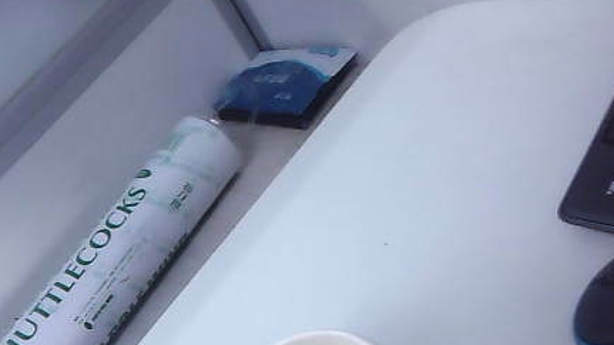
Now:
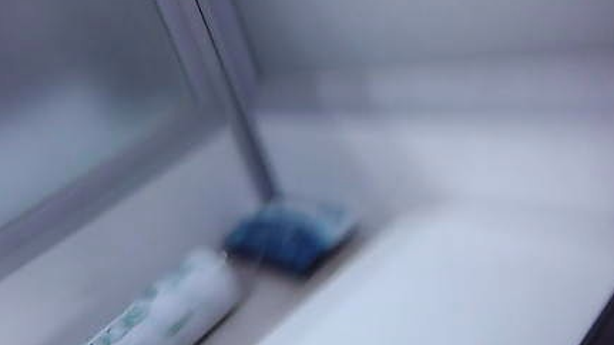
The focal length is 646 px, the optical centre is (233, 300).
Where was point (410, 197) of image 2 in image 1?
[405, 4]
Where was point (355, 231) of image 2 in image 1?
[353, 64]
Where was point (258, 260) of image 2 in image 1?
[253, 119]
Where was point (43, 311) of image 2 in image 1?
[41, 214]
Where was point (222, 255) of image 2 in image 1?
[214, 120]
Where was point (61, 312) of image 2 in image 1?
[61, 213]
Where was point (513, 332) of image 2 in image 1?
[535, 118]
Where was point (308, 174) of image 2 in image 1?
[290, 9]
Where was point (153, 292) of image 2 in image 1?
[147, 171]
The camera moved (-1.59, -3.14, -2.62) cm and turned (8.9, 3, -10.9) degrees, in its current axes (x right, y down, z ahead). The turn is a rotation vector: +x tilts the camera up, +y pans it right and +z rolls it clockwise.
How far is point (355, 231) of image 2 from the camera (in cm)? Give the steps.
Match in image 1: (353, 64)
Lens distortion: small
Corrected for the turn = (353, 64) rotated by (-8.9, -3, 10.9) degrees = (345, 196)
Disparity in y = 196 - 231 = -35 px
Pixels from centre = 196 - 300 = -104 px
Depth = (focal length * move down - pixels from centre * move ahead) / disparity = (646 * (-3.14) - (-104) * (-2.62)) / (-35) = (-2028.44 - 272.48) / (-35) = -2300.92 / (-35) = 65.7 cm
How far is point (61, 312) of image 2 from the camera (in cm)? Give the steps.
Match in image 1: (61, 213)
Lens distortion: small
Corrected for the turn = (61, 213) rotated by (-8.9, -3, 10.9) degrees = (37, 279)
Disparity in y = 279 - 312 = -33 px
Pixels from centre = 279 - 300 = -21 px
Depth = (focal length * move down - pixels from centre * move ahead) / disparity = (646 * (-3.14) - (-21) * (-2.62)) / (-33) = (-2028.44 - 55.02) / (-33) = -2083.46 / (-33) = 63.1 cm
